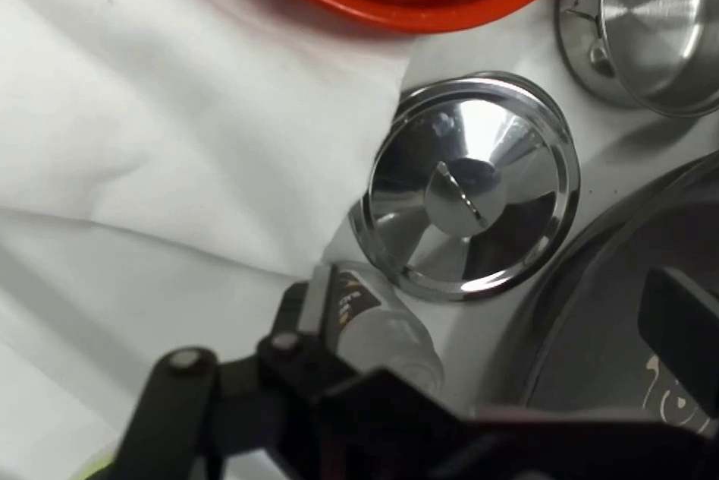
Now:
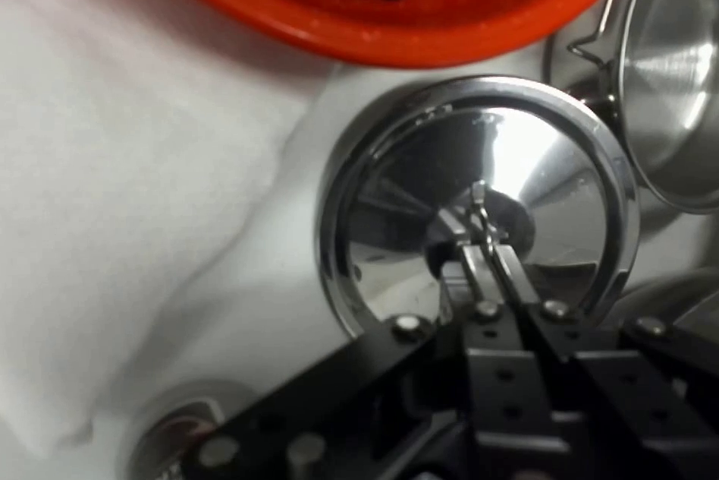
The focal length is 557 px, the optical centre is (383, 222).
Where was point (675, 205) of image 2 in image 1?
[675, 115]
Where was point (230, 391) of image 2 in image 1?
[363, 268]
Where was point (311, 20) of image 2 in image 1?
[390, 10]
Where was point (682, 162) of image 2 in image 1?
[684, 80]
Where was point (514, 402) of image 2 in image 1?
on the gripper
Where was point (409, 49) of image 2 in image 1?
[449, 19]
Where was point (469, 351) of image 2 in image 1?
on the gripper
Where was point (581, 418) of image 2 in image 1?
on the gripper
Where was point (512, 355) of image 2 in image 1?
on the gripper
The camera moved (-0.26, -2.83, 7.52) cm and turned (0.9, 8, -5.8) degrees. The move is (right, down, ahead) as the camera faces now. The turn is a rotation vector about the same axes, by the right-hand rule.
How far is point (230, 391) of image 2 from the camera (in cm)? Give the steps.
In image 1: (363, 268)
Lens distortion: small
Without the rotation = (363, 268) rotated by (-0.9, -8, 5.8) degrees = (279, 271)
Disparity in y = 271 - 391 = -120 px
Pixels from centre = 271 - 222 = 49 px
Depth = (focal length × move down - pixels from centre × move ahead) / disparity = (557 × (-2.83) - 49 × 7.52) / (-120) = (-1576.31 - 368.48) / (-120) = -1944.79 / (-120) = 16.2 cm
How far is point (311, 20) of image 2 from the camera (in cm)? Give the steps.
In image 1: (390, 10)
Lens distortion: small
Without the rotation = (390, 10) rotated by (-0.9, -8, 5.8) degrees = (333, 17)
Disparity in x = 333 - 311 = 22 px
Pixels from centre = 333 - 383 = -50 px
Depth = (focal length × move right - pixels from centre × move ahead) / disparity = (557 × (-0.26) - (-50) × 7.52) / 22 = (-144.82 - (-376)) / 22 = 231.18 / 22 = 10.5 cm
